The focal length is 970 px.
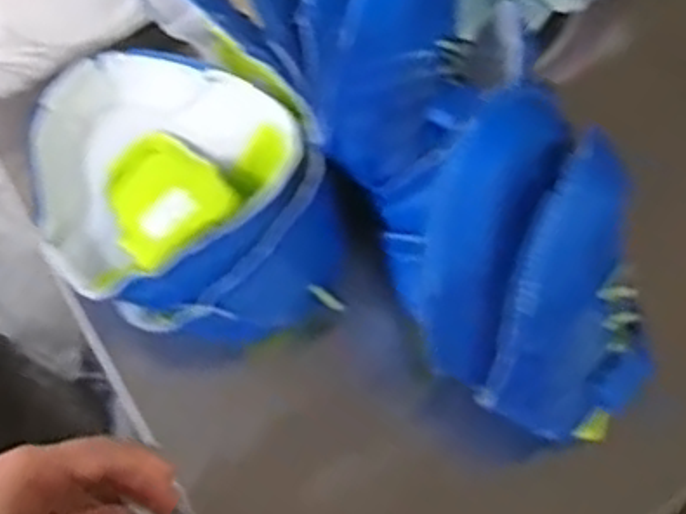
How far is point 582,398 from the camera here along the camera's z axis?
611 millimetres

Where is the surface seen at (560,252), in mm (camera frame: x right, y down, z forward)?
(123, -5, 575)

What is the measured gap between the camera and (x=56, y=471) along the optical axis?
46.3 centimetres

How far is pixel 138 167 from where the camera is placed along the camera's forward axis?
67.4 cm

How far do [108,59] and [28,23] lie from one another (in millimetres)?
71

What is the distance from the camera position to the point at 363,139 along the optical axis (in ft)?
2.059

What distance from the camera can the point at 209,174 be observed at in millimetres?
643

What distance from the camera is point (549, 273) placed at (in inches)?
22.71

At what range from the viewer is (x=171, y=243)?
62.2 centimetres

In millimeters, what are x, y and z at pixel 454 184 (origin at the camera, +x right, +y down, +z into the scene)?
(63, -44, 574)

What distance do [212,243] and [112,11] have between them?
0.216 m

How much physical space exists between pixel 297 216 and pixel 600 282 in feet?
0.623

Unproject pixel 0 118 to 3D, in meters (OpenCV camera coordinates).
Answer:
(-0.256, -0.103, 0.699)

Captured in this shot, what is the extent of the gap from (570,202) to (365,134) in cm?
13.8

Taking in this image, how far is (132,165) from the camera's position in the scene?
2.210ft

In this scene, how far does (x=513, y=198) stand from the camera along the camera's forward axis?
0.572 meters
